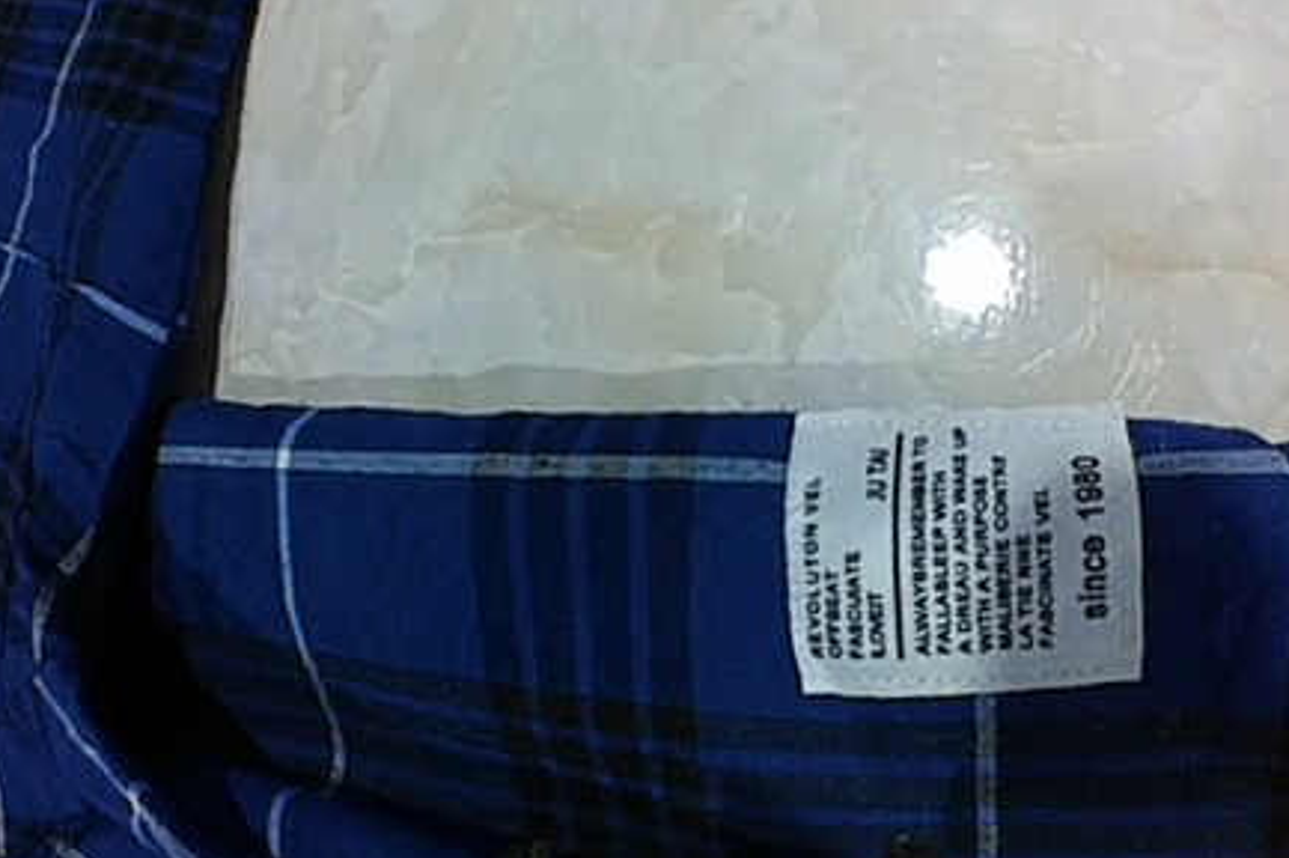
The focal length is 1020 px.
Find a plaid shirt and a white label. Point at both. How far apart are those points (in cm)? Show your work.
Plaid shirt: pixel (147, 796), depth ≈ 14.9 cm
White label: pixel (960, 543), depth ≈ 13.4 cm
Offset across the image ≈ 14.2 cm
Depth offset = 14.9 − 13.4 = 1.5 cm
Straight-line distance = √(offset across the image² + depth offset²) = √(14.2² + 1.5²) = 14.3 cm
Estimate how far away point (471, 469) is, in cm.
16.2
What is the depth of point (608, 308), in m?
0.18
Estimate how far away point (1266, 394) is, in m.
0.14
